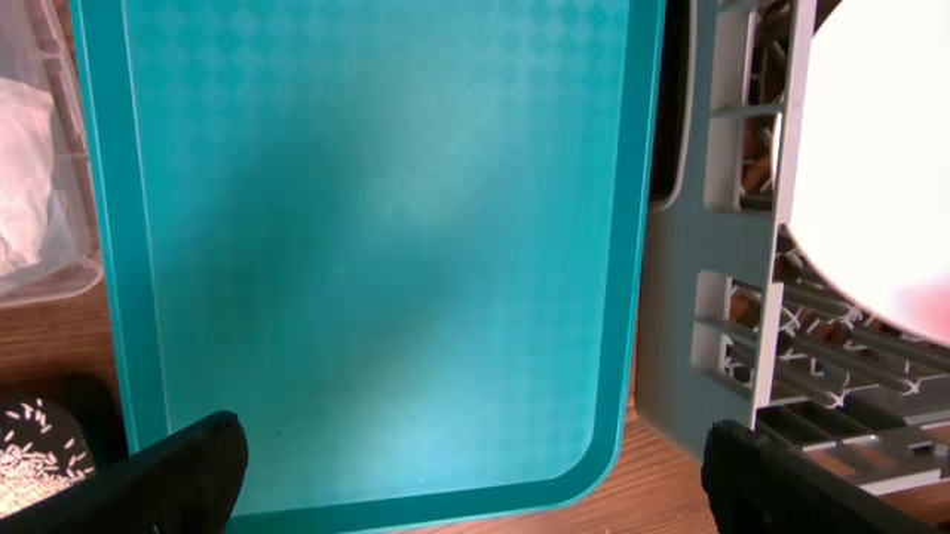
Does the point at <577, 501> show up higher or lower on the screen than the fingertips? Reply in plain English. In the photo, the point at <577, 501> appears lower than the fingertips.
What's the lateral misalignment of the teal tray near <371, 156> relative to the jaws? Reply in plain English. 2.4 inches left or so.
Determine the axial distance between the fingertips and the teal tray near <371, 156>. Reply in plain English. 8.1 inches more.
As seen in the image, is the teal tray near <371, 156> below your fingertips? No.
